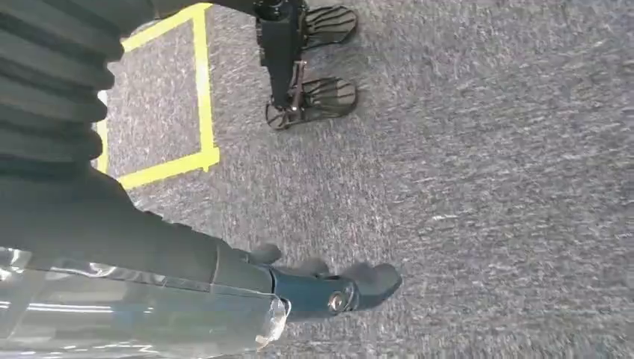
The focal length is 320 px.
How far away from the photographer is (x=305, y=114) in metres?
0.682

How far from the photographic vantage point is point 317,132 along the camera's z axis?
67.4 cm

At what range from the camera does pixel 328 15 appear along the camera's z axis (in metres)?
0.696
